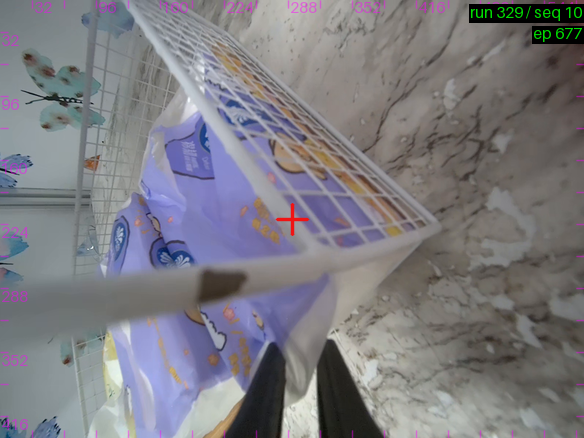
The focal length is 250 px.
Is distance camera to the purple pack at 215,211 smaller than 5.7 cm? no
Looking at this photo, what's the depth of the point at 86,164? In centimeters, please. The point at 86,164 sits about 55.9 cm away.
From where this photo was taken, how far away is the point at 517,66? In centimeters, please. Depth: 8.3 cm.
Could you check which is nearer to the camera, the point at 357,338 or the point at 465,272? Going with the point at 465,272.
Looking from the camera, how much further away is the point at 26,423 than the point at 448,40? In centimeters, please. My estimate is 33.6 cm.
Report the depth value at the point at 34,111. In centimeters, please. It's roughly 43.0 cm from the lens.
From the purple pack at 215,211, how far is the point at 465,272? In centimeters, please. My estimate is 10.5 cm.
